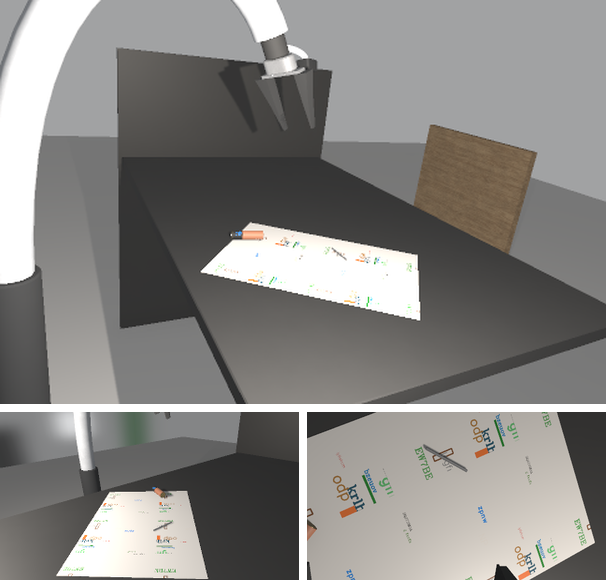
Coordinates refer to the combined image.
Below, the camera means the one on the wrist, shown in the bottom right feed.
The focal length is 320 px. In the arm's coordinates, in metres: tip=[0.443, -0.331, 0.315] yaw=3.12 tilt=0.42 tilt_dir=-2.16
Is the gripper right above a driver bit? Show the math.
Driver bit: pixel (446, 459)
Where the gripper would land: (353, 496)
Error right in the picture ≈ 0.113 m
Error up in the picture ≈ 0.046 m
Picture right, in the arm's axes = (cos(yaw), sin(yaw)) = (cos(3.12), sin(3.12)) = (-1.000, 0.022)
Picture up, in the arm's axes = (-sin(yaw), cos(yaw)) = (-0.022, -1.000)
Move = error right × picture right + error up × picture up = 0.113 × (-1.000, 0.022) + 0.046 × (-0.022, -1.000) = (-0.114, -0.044) m
Goal = tip + move = (0.443, -0.331) + (-0.114, -0.044) = (0.329, -0.375) m
Distance to move = √((-0.114)² + (-0.044)²) = 0.122 m
Lined up (within 0.02 m)? 0.122 ≥ 0.02, so no
